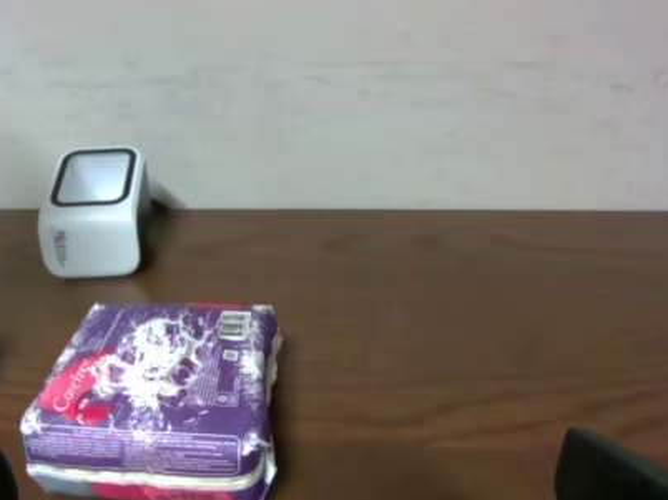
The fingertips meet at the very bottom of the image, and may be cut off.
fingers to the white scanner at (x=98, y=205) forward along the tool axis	38.2 centimeters.
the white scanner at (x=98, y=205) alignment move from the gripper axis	Left 15.3 centimeters and down 5.4 centimeters.
